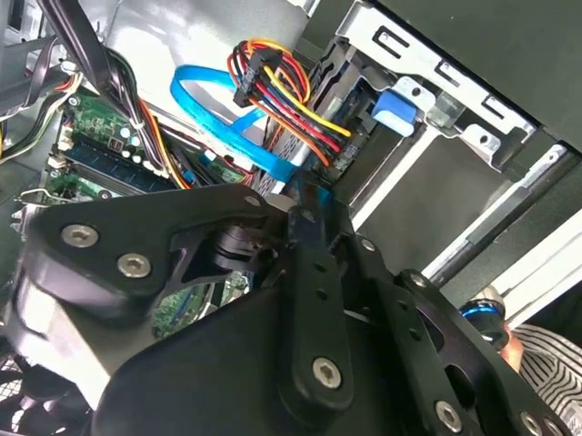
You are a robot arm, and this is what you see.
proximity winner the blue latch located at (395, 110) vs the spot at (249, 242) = The spot at (249, 242)
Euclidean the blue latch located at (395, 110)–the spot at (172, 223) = 0.096 m
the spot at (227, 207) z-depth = 0.102 m
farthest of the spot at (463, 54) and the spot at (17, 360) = The spot at (17, 360)
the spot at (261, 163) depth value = 0.159 m
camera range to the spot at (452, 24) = 0.107 m
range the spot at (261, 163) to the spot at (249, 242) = 0.060 m
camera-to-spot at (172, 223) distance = 0.085 m
